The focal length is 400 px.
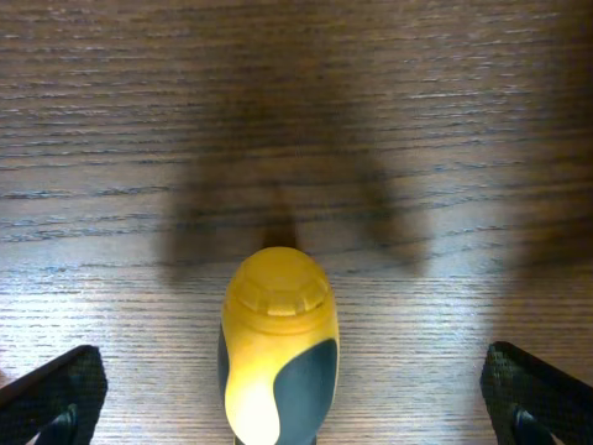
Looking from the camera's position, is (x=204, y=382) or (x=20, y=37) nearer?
(x=20, y=37)

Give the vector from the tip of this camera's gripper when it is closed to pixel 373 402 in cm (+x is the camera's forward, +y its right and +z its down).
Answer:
(3.4, 2.6, 2.4)

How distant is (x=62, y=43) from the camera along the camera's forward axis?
0.286 feet

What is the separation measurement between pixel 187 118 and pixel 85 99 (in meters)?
0.023

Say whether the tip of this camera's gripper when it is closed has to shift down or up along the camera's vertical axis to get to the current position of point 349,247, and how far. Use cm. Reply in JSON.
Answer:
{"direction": "up", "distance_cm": 2.7}

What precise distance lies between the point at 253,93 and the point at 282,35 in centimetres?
1.4

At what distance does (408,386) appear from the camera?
126 millimetres

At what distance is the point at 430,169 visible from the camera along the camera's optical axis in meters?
0.099

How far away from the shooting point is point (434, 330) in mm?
118

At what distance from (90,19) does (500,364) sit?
4.60 inches

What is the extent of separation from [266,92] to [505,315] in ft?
0.301

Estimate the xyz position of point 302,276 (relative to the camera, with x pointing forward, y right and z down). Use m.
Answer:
(0.084, 0.001, 0.011)

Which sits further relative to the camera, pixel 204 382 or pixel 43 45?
pixel 204 382

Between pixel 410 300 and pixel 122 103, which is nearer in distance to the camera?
pixel 122 103

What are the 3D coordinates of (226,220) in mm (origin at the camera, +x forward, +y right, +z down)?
(103, -18, 0)

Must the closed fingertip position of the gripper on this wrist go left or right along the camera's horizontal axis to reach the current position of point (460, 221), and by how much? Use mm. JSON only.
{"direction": "right", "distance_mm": 43}

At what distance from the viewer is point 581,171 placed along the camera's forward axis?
9.9 cm

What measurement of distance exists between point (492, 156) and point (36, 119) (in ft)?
0.356

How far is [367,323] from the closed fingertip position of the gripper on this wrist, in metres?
0.031

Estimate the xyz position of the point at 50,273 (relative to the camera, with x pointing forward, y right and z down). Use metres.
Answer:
(0.109, -0.067, 0.014)

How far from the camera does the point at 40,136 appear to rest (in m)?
0.095

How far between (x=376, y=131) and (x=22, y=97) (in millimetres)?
82

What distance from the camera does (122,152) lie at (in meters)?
0.096

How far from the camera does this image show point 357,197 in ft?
0.331

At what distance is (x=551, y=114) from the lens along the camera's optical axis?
93 mm
